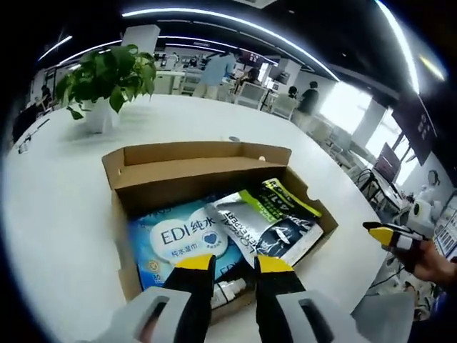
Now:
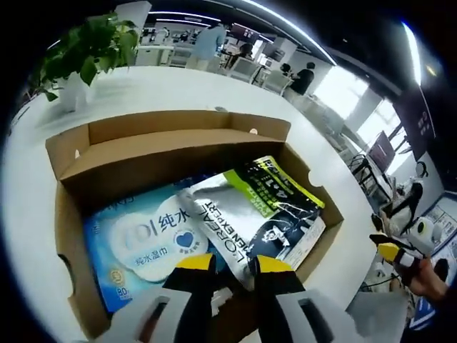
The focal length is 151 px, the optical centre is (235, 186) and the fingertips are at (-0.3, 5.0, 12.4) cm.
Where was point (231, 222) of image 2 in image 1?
[245, 226]
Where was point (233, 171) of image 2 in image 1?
[245, 190]
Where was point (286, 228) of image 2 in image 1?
[287, 231]
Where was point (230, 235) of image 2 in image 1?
[244, 234]
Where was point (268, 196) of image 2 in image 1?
[273, 209]
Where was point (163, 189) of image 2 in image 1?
[193, 202]
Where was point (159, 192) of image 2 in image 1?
[191, 205]
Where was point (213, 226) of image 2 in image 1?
[232, 229]
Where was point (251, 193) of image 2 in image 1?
[260, 206]
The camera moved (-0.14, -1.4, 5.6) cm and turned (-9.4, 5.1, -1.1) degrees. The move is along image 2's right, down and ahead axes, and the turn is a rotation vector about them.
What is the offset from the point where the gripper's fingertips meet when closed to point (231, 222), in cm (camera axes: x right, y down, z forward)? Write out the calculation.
Same point in image 1: (245, 226)
Lens distortion: small
With the camera's turn undone = (245, 226) rotated by (9.4, -5.1, 1.1) degrees = (231, 200)
Parallax in y = 200 - 222 = -22 px
Pixels from centre = 200 - 186 = 14 px
Depth = (focal length * move down - pixels from centre * move ahead) / parallax = (151 * (-1.4) - 14 * 5.6) / (-22) = (-211.4 - 78.4) / (-22) = -289.8 / (-22) = 13.2 cm
Right of the camera = (x - centre x) * depth / focal length = (231 - 235) * 13.2 / 151 = -0.3 cm
Down from the camera = (y - centre y) * depth / focal length = (222 - 186) * 13.2 / 151 = 3.1 cm
From the fingertips = (right, down, depth) - fingertips = (-0.3, 3.1, 13.2) - (-0.3, 5.0, 12.4) = (0.0, -1.9, 0.8) cm
Between the fingers? no
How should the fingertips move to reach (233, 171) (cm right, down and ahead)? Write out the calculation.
Same point in image 1: (245, 190)
Lens distortion: small
With the camera's turn undone = (245, 190) rotated by (9.4, -5.1, 1.1) degrees = (232, 165)
Parallax in y = 165 - 171 = -6 px, too small to triangulate
Depth ≈ 18.6 cm
Right of the camera = (x - centre x) * depth / focal length = (233 - 235) * 18.6 / 151 = -0.2 cm
Down from the camera = (y - centre y) * depth / focal length = (171 - 186) * 18.6 / 151 = -1.8 cm
From the fingertips = (right, down, depth) - fingertips = (-0.2, -1.8, 18.6) - (-0.3, 5.0, 12.4) = (0.1, -6.8, 6.2) cm
Between the fingers? no
